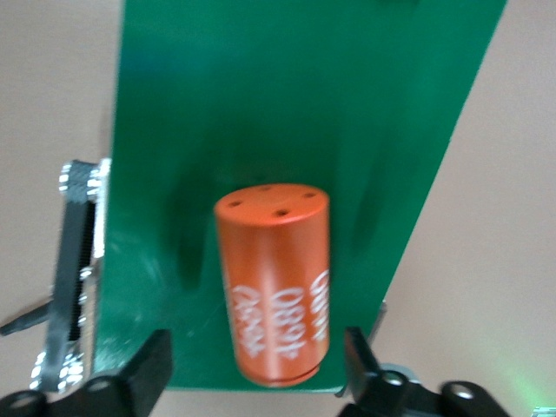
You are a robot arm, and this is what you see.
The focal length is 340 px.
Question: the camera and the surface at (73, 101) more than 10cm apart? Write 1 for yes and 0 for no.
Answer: 1

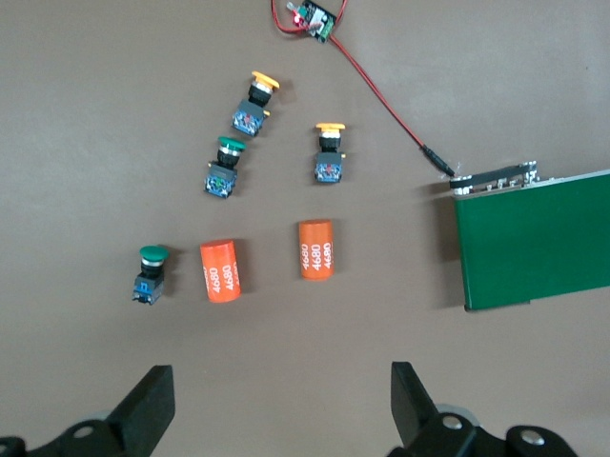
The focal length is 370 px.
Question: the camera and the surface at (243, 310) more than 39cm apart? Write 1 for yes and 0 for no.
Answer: 1

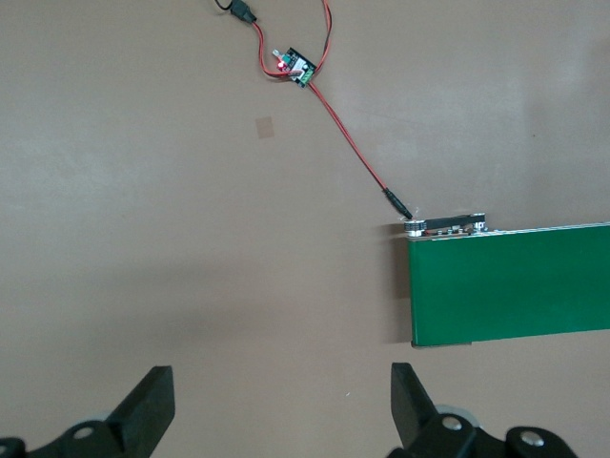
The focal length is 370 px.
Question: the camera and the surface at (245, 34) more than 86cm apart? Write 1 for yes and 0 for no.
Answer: 0

